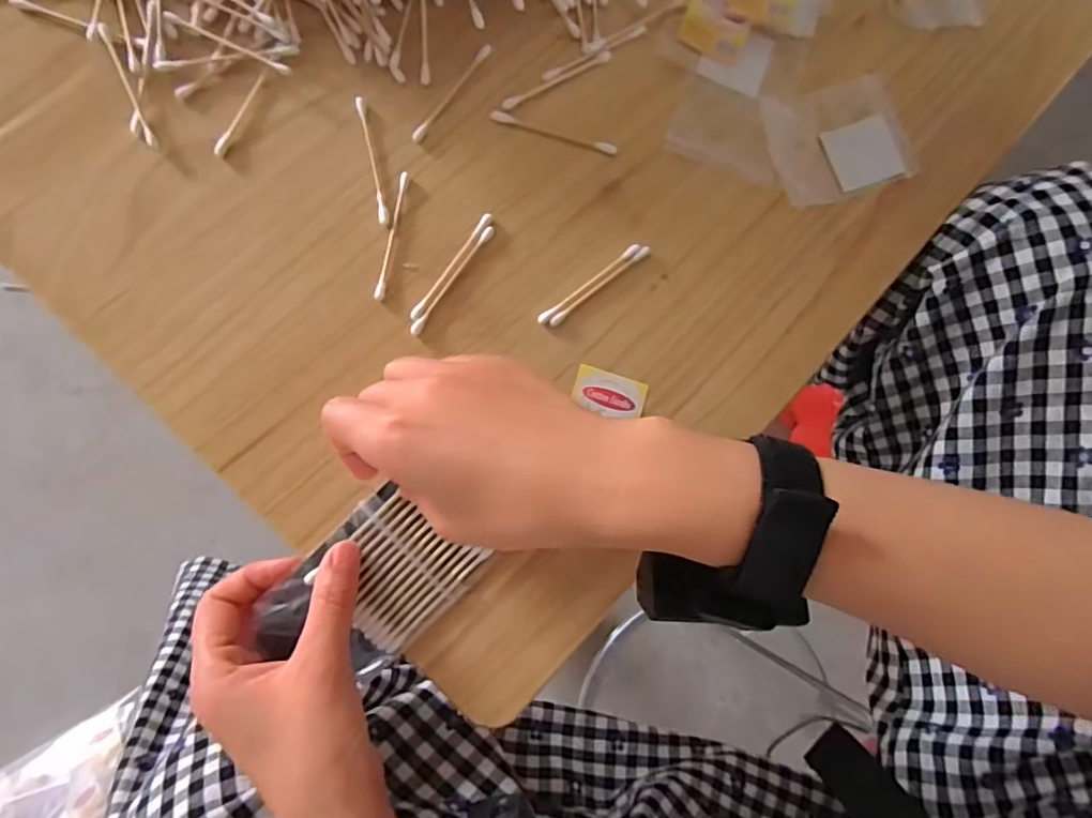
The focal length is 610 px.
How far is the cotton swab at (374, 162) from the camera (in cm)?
32.4
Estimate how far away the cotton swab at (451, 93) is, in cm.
33.5
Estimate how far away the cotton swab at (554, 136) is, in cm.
34.1
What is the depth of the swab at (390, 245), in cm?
32.0
